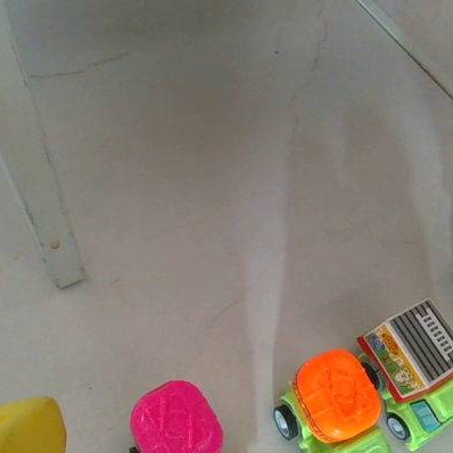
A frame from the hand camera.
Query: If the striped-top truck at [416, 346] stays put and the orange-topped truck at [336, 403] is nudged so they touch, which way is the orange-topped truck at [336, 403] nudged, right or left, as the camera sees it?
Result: Right.
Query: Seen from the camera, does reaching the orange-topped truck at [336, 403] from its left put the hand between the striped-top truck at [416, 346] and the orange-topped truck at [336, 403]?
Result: No.
